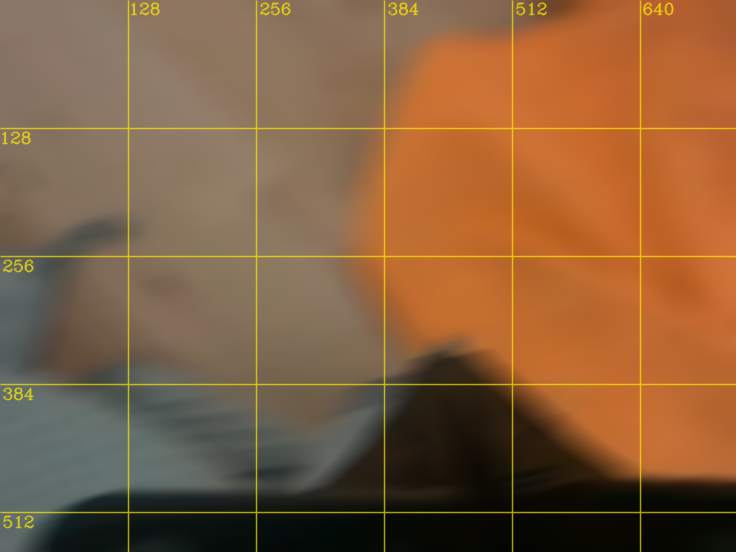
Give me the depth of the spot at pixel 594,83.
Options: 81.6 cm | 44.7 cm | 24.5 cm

24.5 cm

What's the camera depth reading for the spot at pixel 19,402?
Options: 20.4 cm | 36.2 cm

20.4 cm

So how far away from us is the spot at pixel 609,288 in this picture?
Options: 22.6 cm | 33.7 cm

22.6 cm

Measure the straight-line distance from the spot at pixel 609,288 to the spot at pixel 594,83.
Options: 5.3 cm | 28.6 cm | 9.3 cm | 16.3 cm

9.3 cm

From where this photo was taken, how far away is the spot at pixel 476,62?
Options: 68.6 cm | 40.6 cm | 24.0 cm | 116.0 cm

24.0 cm

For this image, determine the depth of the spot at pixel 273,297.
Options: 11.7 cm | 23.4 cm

23.4 cm

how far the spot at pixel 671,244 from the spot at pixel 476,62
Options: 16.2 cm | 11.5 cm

11.5 cm

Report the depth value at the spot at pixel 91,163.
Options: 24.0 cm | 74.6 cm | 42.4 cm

24.0 cm

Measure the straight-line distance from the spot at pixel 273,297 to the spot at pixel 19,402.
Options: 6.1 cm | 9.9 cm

9.9 cm

